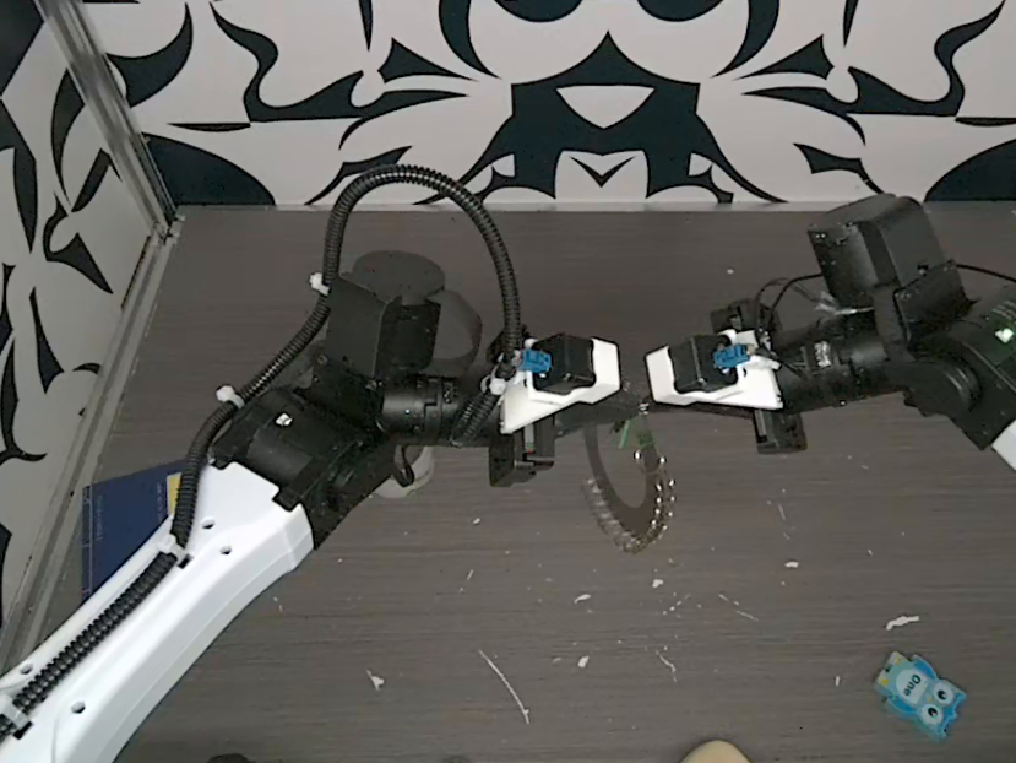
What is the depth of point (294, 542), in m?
0.507
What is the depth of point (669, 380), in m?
0.553
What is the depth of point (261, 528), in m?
0.489
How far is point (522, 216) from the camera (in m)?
1.234
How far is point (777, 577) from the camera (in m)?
0.919
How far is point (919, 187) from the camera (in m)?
1.259
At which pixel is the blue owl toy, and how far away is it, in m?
(912, 685), 0.833 m
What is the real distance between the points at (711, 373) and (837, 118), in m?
0.739
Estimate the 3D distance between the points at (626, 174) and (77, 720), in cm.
94.7
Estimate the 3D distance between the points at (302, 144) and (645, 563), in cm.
67.3
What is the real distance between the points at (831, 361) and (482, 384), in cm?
22.3
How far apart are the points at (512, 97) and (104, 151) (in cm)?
50.9
